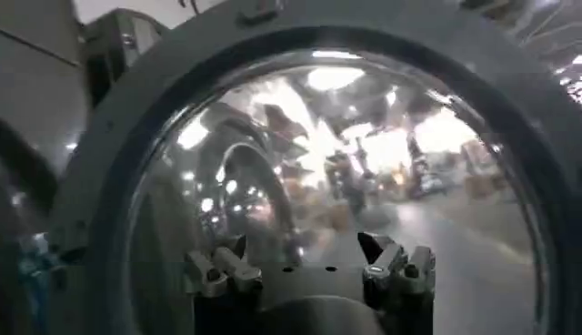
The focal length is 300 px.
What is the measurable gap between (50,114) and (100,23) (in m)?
0.272

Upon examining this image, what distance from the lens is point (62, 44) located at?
0.389 metres

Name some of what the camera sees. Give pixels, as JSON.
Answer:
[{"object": "dryer door", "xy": [364, 164]}]

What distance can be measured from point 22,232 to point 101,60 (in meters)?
0.339

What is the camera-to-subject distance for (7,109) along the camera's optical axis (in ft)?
1.005

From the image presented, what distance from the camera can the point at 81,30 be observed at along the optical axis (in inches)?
17.13

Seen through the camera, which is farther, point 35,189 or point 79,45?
point 79,45

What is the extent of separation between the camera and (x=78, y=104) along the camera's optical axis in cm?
39.3

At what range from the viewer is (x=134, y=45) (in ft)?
1.744

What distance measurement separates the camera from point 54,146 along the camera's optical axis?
0.347 m

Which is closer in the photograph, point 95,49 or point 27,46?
point 27,46

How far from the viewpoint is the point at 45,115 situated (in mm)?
345

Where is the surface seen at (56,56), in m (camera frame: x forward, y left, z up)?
(0.379, 0.299, 0.146)

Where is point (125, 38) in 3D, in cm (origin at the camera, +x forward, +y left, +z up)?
(52.5, 29.4, 23.4)

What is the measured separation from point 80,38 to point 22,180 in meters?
0.234

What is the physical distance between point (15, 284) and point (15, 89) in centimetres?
20.1

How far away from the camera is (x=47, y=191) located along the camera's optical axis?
321 millimetres
